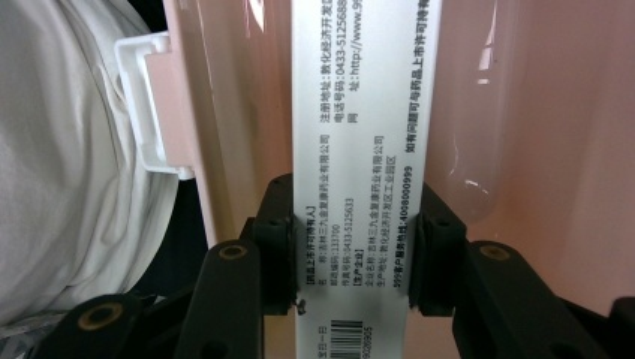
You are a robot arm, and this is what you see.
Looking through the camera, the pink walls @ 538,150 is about 7.0 inches away.
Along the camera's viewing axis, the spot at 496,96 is 7.9 inches out.
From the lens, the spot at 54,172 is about 9.0 inches away.
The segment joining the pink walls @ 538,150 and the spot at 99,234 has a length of 13.1 inches.
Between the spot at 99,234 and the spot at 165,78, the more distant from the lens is the spot at 99,234.
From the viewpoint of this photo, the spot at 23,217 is 8.5 inches away.
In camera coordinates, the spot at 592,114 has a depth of 5.6 inches.
